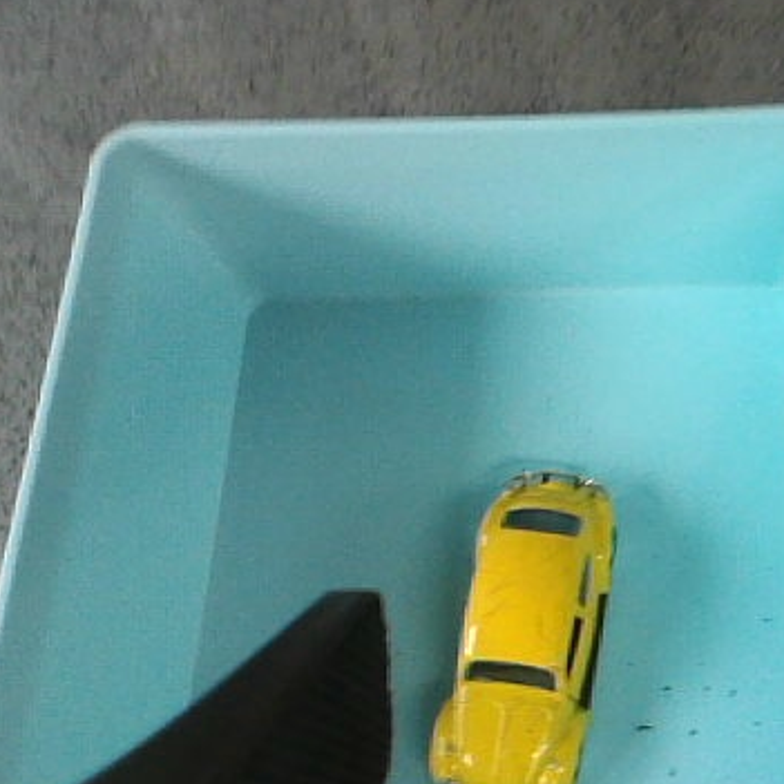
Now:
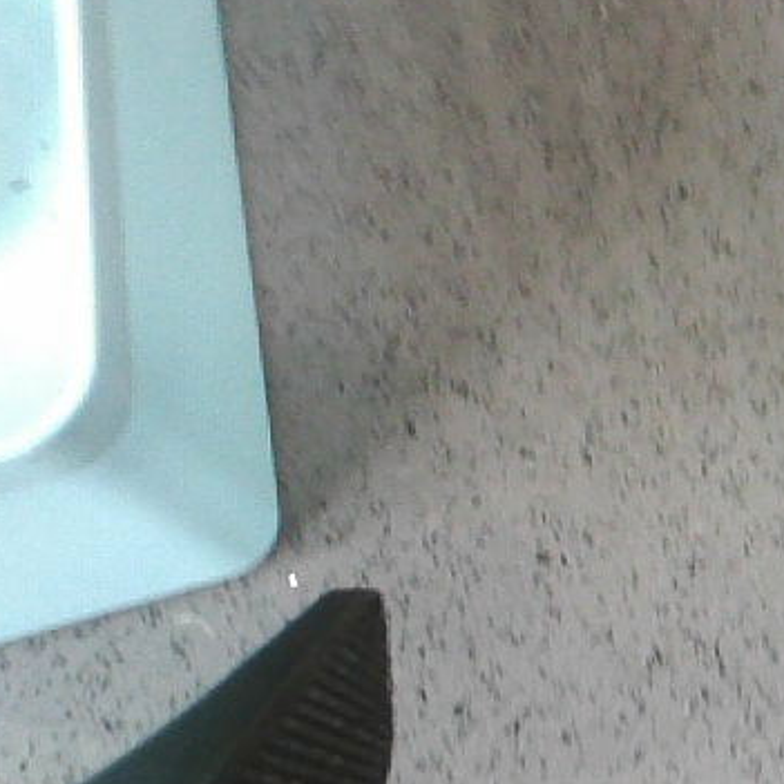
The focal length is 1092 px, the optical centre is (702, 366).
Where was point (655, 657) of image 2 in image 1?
out of view
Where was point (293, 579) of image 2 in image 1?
out of view
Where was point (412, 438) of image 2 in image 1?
out of view
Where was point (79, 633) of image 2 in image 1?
out of view
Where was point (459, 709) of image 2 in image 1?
out of view
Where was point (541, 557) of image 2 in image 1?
out of view
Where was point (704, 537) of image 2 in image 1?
out of view
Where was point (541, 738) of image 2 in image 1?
out of view
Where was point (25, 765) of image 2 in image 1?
out of view
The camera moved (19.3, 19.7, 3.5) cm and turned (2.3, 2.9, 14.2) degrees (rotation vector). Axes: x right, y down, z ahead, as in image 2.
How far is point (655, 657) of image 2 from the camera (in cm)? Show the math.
In image 1: out of view, so can't triangulate
Depth ≈ 26.3 cm
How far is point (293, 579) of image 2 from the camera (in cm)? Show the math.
In image 1: out of view, so can't triangulate
Depth ≈ 27.6 cm
